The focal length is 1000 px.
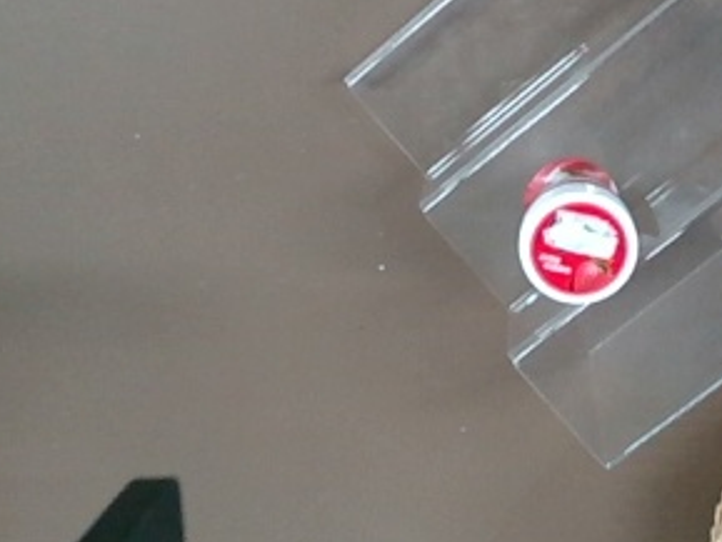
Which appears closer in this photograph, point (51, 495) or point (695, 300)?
point (695, 300)

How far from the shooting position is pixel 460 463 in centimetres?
66.5

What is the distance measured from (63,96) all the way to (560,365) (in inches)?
13.28

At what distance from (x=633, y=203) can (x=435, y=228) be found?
12.0 cm

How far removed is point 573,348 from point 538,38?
0.601 feet

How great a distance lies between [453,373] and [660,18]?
0.852 feet

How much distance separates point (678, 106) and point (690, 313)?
0.126 metres

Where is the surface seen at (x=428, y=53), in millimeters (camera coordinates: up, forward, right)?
(128, 581, 39)

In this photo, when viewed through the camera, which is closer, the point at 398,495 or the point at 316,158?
the point at 316,158

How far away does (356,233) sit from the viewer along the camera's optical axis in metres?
0.627

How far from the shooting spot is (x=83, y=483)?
2.341 ft

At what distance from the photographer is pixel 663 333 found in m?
0.545

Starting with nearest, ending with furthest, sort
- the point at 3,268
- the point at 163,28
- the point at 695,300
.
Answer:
the point at 695,300 → the point at 163,28 → the point at 3,268

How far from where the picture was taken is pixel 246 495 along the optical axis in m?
0.695

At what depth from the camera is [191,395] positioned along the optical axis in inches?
26.78

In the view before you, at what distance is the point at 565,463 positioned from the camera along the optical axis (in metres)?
0.655

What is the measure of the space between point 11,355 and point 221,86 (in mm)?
224

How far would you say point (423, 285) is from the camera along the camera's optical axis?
63.1 cm

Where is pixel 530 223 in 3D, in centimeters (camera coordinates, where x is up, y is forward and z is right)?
(1.9, 39.4, 6.7)

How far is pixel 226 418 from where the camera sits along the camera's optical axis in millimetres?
682

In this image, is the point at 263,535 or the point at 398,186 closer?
the point at 398,186

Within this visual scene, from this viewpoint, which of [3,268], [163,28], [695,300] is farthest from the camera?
[3,268]

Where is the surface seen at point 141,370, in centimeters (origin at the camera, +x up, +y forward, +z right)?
(-6.1, 68.0, -13.6)
